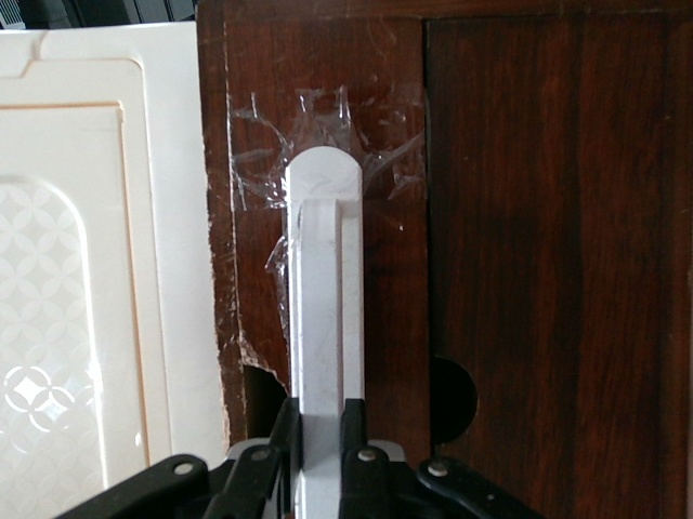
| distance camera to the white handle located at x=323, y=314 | 14.4 cm |
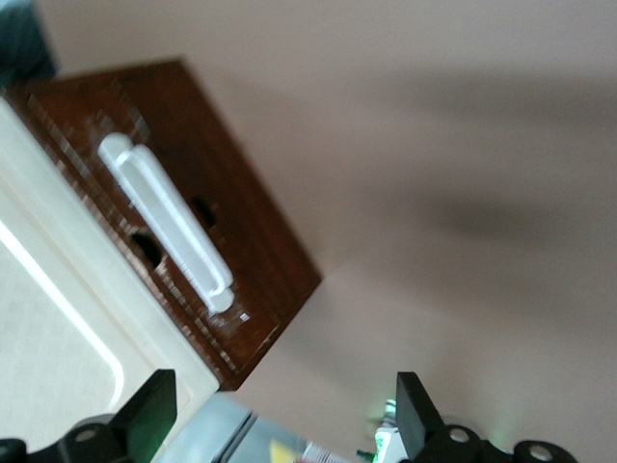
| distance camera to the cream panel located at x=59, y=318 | 30.9 cm |
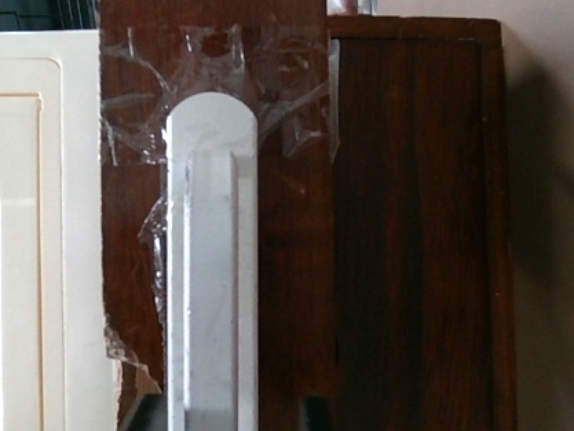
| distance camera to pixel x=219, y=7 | 18.3 cm |
